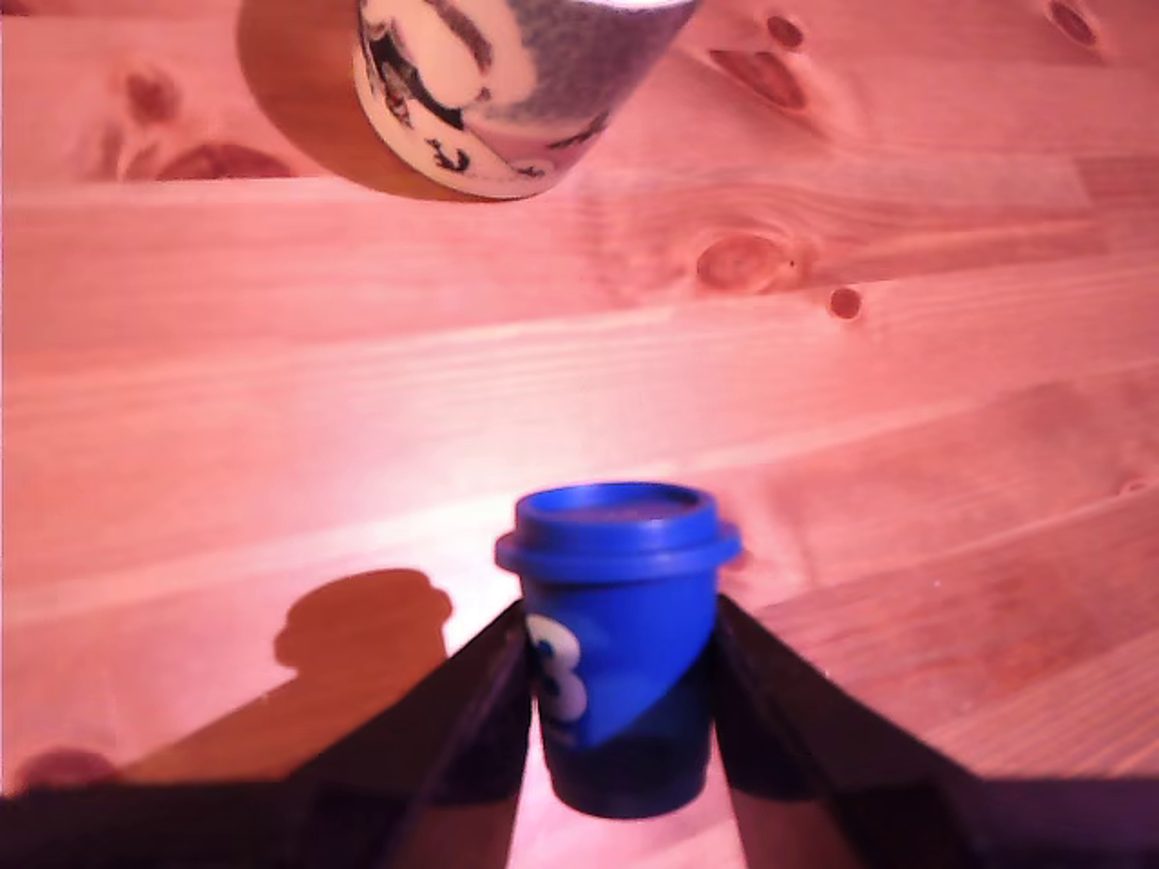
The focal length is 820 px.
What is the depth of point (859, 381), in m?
0.267
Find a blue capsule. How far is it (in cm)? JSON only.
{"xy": [614, 636], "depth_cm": 10.6}
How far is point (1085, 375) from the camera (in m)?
0.309
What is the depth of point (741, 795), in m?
0.105
